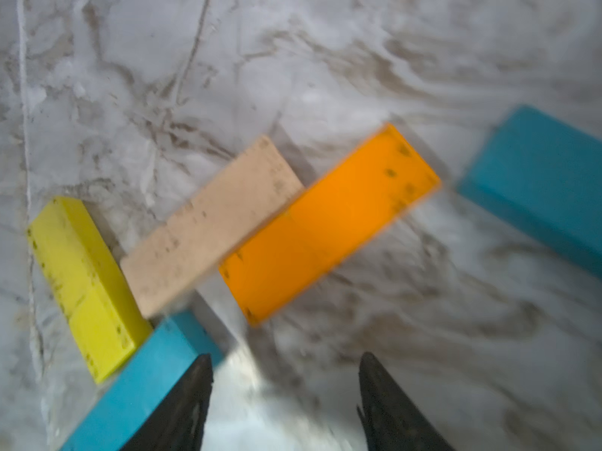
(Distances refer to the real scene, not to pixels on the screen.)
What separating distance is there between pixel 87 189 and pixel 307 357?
149mm

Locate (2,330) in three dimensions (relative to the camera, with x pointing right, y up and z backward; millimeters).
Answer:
(-184, -60, -145)

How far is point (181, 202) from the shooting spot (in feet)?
0.41

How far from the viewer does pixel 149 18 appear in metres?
0.14

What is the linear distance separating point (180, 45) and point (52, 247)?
0.12 meters

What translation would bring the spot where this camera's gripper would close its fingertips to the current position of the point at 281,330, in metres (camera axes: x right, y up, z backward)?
(-0.003, 0.007, -0.015)

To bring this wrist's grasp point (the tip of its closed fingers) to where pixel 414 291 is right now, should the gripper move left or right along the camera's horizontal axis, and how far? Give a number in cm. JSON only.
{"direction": "right", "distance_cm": 4.9}

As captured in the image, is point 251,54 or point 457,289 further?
point 251,54

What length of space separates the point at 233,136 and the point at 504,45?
11.7 centimetres

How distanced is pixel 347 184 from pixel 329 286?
0.04 m

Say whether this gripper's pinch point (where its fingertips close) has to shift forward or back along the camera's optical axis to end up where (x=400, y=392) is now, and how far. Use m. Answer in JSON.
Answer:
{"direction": "back", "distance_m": 0.019}

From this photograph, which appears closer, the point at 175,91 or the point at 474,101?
the point at 474,101

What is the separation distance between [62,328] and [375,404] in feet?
0.55

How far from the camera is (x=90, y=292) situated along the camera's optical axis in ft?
0.39

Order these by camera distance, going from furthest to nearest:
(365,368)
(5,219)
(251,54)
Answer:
(5,219)
(251,54)
(365,368)

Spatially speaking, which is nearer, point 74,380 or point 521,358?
point 521,358

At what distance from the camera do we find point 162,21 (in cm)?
13.8

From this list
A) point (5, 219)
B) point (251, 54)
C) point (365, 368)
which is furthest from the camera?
point (5, 219)

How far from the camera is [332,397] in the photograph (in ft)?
0.34

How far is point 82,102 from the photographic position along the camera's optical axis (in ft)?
0.48

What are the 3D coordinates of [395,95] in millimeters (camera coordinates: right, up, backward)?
(39, 51, -110)

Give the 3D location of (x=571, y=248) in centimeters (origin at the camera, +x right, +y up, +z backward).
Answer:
(8.5, -0.7, -8.6)

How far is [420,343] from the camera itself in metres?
0.10

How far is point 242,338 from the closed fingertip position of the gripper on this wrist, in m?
0.03

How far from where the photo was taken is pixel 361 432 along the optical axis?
10.1 centimetres

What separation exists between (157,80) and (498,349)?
7.65 inches

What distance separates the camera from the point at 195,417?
0.08 meters
